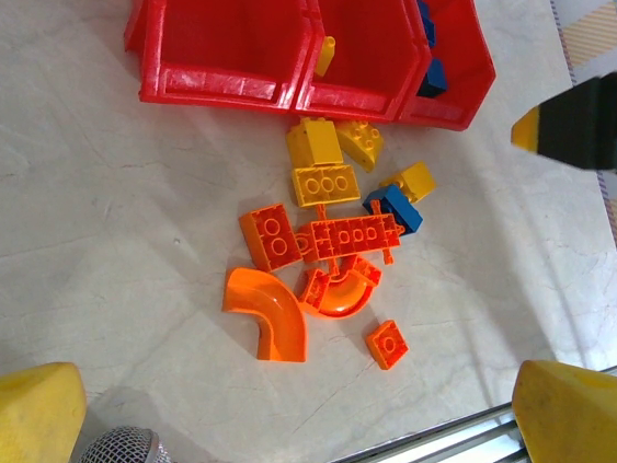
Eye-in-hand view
> Which is further into the scene, the surface at (176, 171) or the surface at (351, 27)?
The surface at (351, 27).
> Which is the far one, the surface at (581, 55) or the surface at (116, 271)?
The surface at (581, 55).
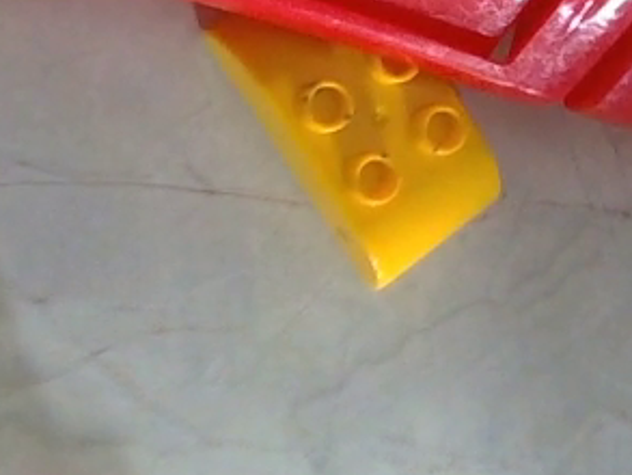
> Which is further into the scene, the surface at (55, 18) or the surface at (350, 372)?
The surface at (350, 372).
> Which is the far one, the surface at (581, 424) or the surface at (130, 406)?
The surface at (581, 424).
